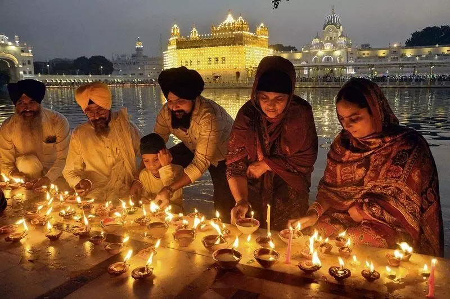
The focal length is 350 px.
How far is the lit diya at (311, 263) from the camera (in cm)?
187.6
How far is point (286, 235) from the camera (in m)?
2.193
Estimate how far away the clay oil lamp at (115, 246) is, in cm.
217.6
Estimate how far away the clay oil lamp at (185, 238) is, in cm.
225.0
